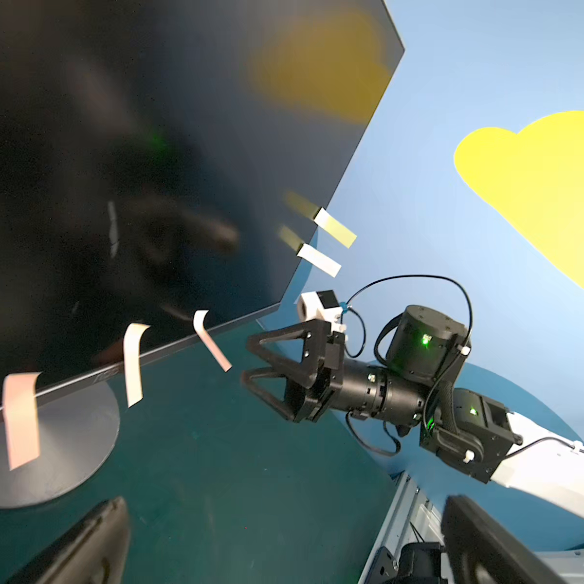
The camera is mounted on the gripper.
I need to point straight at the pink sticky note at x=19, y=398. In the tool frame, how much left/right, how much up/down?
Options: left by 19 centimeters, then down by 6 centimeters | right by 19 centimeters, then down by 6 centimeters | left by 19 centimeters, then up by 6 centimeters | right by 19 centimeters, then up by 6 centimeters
left by 19 centimeters, then down by 6 centimeters
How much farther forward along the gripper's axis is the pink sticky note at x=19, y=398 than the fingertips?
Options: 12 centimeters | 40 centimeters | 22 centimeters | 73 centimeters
12 centimeters
